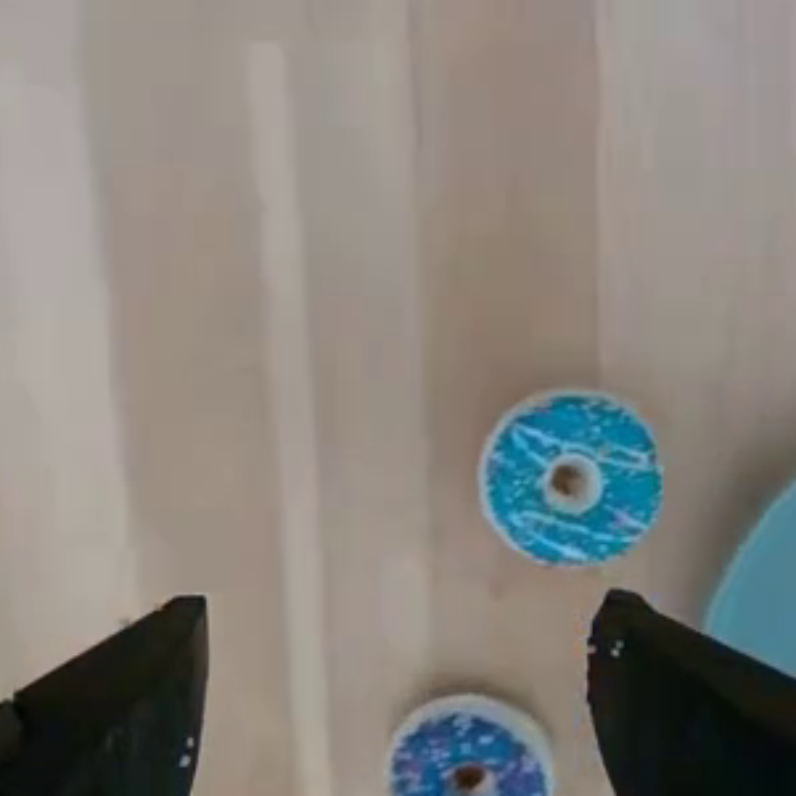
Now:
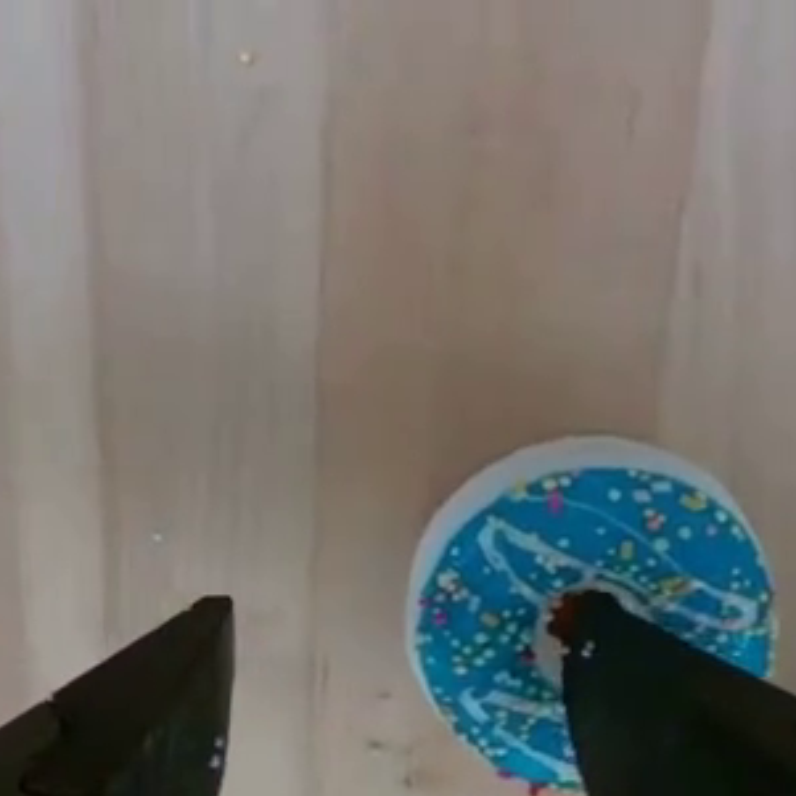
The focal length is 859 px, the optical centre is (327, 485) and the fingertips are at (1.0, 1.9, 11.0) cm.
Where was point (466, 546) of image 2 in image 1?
[505, 437]
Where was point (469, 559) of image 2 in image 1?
[507, 443]
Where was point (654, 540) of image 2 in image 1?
[594, 428]
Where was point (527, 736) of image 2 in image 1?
[544, 533]
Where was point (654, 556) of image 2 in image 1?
[594, 435]
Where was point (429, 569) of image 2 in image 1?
[488, 453]
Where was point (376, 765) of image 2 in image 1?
[475, 586]
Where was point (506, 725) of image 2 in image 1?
[533, 528]
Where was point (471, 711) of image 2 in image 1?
[514, 522]
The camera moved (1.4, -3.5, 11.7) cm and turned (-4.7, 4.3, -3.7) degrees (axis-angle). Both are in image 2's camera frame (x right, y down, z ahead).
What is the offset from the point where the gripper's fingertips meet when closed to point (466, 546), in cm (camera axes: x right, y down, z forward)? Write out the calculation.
In image 1: (505, 437)
Lens distortion: small
Without the rotation = (505, 437) rotated by (4.7, -4.3, 3.7) degrees = (445, 376)
Shift in y = 376 − 546 = -170 px
Pixels from centre = 376 − 485 = -109 px
Depth = (focal length × move down − pixels from centre × move ahead) / shift = (859 × (-3.5) − (-109) × 11.7) / (-170) = (-3006.5 − (-1275.3)) / (-170) = -1731.2 / (-170) = 10.2 cm
Right of the camera = (x − centre x) × depth / focal length = (466 − 327) × 10.2 / 859 = 1.7 cm
Down from the camera = (y − centre y) × depth / focal length = (546 − 485) × 10.2 / 859 = 0.7 cm
Offset = (right, down, depth) − fingertips = (1.7, 0.7, 10.2) − (1.0, 1.9, 11.0) = (0.7, -1.2, -0.8) cm
Would closing now pinch that exact spot? maybe
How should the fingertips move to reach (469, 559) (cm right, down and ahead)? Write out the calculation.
In image 1: (507, 443)
Lens distortion: small
Without the rotation = (507, 443) rotated by (4.7, -4.3, 3.7) degrees = (446, 383)
Shift in y = 383 − 559 = -176 px
Pixels from centre = 383 − 485 = -102 px
Depth = (focal length × move down − pixels from centre × move ahead) / shift = (859 × (-3.5) − (-102) × 11.7) / (-176) = (-3006.5 − (-1193.4)) / (-176) = -1813.1 / (-176) = 10.3 cm
Right of the camera = (x − centre x) × depth / focal length = (469 − 327) × 10.3 / 859 = 1.7 cm
Down from the camera = (y − centre y) × depth / focal length = (559 − 485) × 10.3 / 859 = 0.9 cm
Offset = (right, down, depth) − fingertips = (1.7, 0.9, 10.3) − (1.0, 1.9, 11.0) = (0.7, -1.0, -0.7) cm
Would closing now pinch that exact spot? maybe
